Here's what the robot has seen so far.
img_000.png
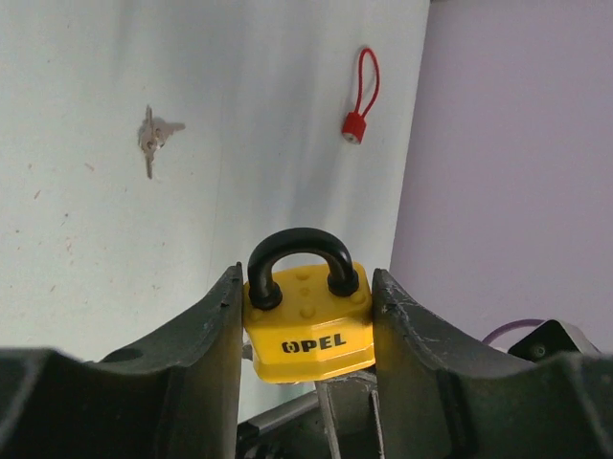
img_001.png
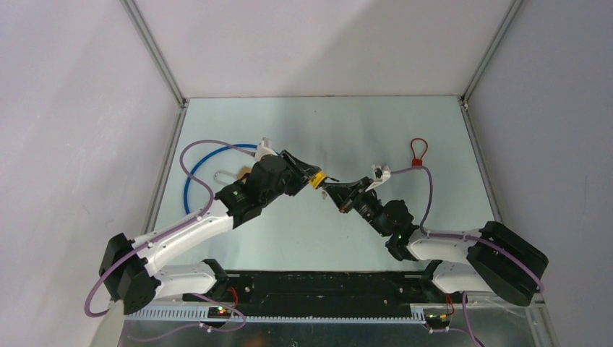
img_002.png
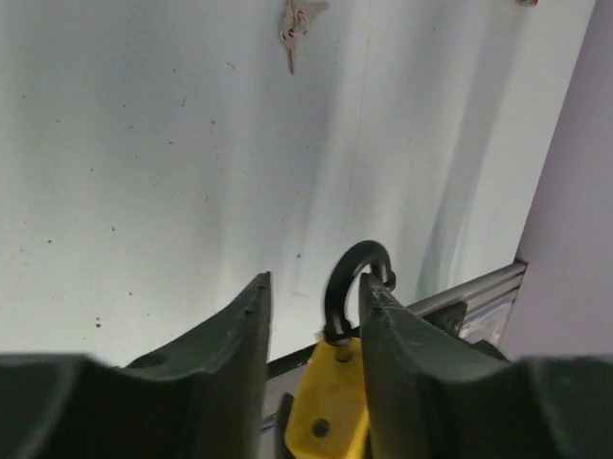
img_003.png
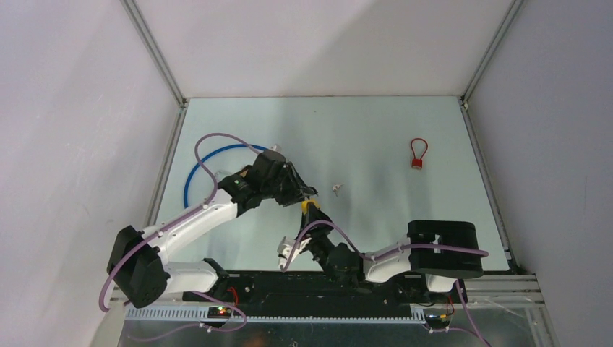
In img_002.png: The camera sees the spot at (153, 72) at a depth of 8.9 in.
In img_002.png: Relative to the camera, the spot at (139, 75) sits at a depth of 8.7 in.
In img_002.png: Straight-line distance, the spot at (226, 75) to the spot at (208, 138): 1.5 in.
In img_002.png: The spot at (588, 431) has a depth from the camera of 1.2 in.
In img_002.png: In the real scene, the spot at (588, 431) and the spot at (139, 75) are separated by 9.5 in, point to point.
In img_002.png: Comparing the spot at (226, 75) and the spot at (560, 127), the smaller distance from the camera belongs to the spot at (226, 75).
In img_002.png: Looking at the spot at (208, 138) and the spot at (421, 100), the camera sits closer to the spot at (208, 138).
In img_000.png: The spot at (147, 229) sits 12.8 in from the camera.
